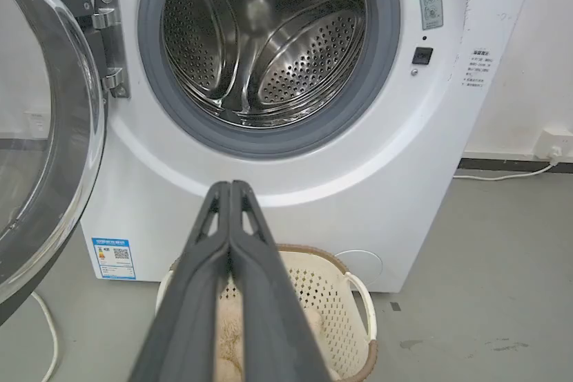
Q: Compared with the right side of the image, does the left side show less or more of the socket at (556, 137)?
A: less
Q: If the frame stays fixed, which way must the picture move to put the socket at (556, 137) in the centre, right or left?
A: left
